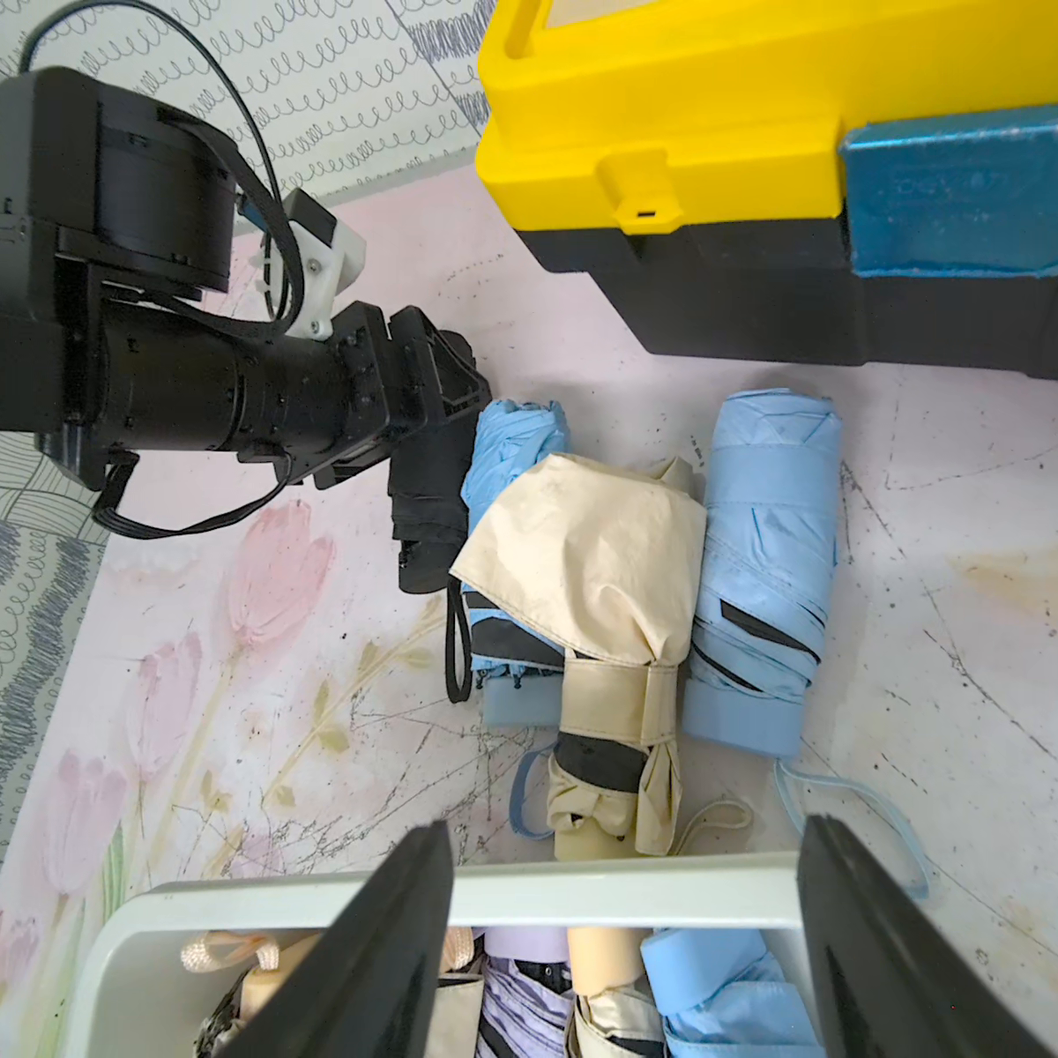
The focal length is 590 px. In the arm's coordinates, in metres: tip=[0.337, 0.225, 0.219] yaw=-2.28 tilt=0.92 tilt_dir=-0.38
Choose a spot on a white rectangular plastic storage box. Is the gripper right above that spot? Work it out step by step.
White rectangular plastic storage box: pixel (605, 888)
Going straight down, the gripper lands at: (797, 805)
Offset right in the image ≈ -0.030 m
Offset up in the image ≈ -0.014 m
Image right, in the arm's axes = (cos(yaw), sin(yaw)) = (cos(-2.28), sin(-2.28)) = (-0.651, -0.759)
Image up, in the arm's axes = (-sin(yaw), cos(yaw)) = (0.759, -0.651)
Move = offset right × image right + offset up × image up = -0.030 × (-0.651, -0.759) + (-0.014) × (0.759, -0.651) = (0.009, 0.032) m
Target = tip + move = (0.337, 0.225) + (0.009, 0.032) = (0.346, 0.257) m
Length of the move = √(0.009² + 0.032²) = 0.033 m
Lined up (within 0.02 m)? 0.033 ≥ 0.02, so no
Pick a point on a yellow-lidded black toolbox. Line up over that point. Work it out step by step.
Yellow-lidded black toolbox: pixel (880, 109)
Going straight down, the gripper lands at: (797, 805)
Offset right in the image ≈ 0.064 m
Offset up in the image ≈ 0.175 m
Image right, in the arm's axes = (cos(yaw), sin(yaw)) = (cos(-2.28), sin(-2.28)) = (-0.651, -0.759)
Image up, in the arm's axes = (-sin(yaw), cos(yaw)) = (0.759, -0.651)
Move = offset right × image right + offset up × image up = 0.064 × (-0.651, -0.759) + 0.175 × (0.759, -0.651) = (0.091, -0.163) m
Target = tip + move = (0.337, 0.225) + (0.091, -0.163) = (0.428, 0.062) m
Length of the move = √(0.091² + (-0.163)²) = 0.187 m
Lined up already (within 0.02 m)? 0.187 ≥ 0.02, so no
